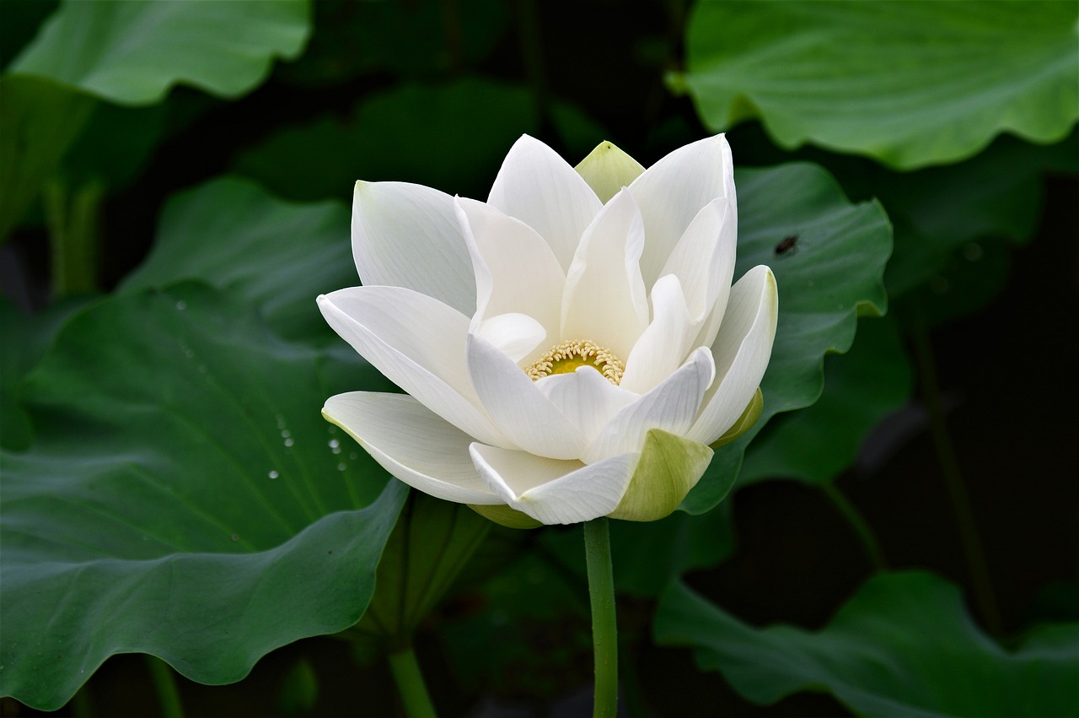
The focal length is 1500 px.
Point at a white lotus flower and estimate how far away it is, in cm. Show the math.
Position in the image: (555, 332)
Edges: (328, 401), (775, 294)
Span in pixels = sqrt((775 - 328)^2 + (401 - 294)^2) = 460 px
Real span ≈ 19.0 cm
Distance = focal length * real span / span in pixels = 1500 * 19.0 / 460 = 62.0 cm
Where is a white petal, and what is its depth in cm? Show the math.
Position in the image: (413, 348)
Edges: (338, 290), (511, 444)
Span in pixels = sqrt((511 - 338)^2 + (444 - 290)^2) = 232 px
Real span ≈ 9.5 cm
Distance = focal length * real span / span in pixels = 1500 * 9.5 / 232 = 61.4 cm
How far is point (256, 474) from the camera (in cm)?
79.9
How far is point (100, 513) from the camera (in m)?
0.750
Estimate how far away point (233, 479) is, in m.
0.795
